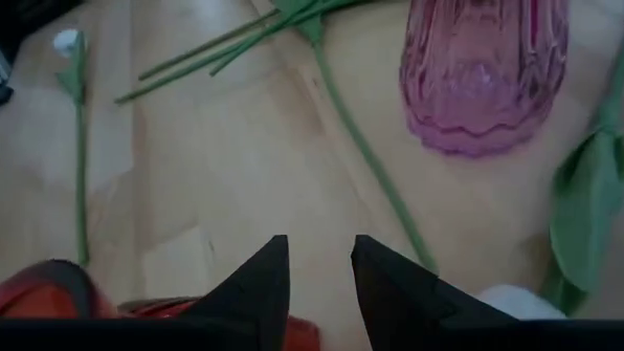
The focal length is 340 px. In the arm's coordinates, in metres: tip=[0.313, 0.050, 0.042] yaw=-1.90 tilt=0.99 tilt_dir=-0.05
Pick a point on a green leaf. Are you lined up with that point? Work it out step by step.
Green leaf: at (587, 210)
Going straight down, the gripper lands at: (361, 292)
Gap right in the picture ~ 0.090 m
Gap up in the picture ~ 0.019 m
Picture right, in the arm's axes = (cos(yaw), sin(yaw)) = (cos(-1.90), sin(-1.90)) = (-0.323, -0.946)
Picture up, in the arm's axes = (-sin(yaw), cos(yaw)) = (0.946, -0.323)
Move = gap right * picture right + gap up * picture up = 0.090 * (-0.323, -0.946) + 0.019 * (0.946, -0.323) = (-0.011, -0.091) m
Target = tip + move = (0.313, 0.050) + (-0.011, -0.091) = (0.302, -0.041) m
Length of the move = sqrt((-0.011)**2 + (-0.091)**2) = 0.092 m
Lined up (within 0.02 m)? 0.092 >= 0.02, so no
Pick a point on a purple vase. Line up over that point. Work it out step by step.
Purple vase: at (483, 72)
Going straight down, the gripper lands at: (361, 292)
Gap right in the picture ~ 0.065 m
Gap up in the picture ~ 0.069 m
Picture right, in the arm's axes = (cos(yaw), sin(yaw)) = (cos(-1.90), sin(-1.90)) = (-0.323, -0.946)
Picture up, in the arm's axes = (-sin(yaw), cos(yaw)) = (0.946, -0.323)
Move = gap right * picture right + gap up * picture up = 0.065 * (-0.323, -0.946) + 0.069 * (0.946, -0.323) = (0.044, -0.084) m
Target = tip + move = (0.313, 0.050) + (0.044, -0.084) = (0.357, -0.034) m
Length of the move = sqrt(0.044**2 + (-0.084)**2) = 0.095 m
Lined up before the move (within 0.02 m)? 0.095 >= 0.02, so no
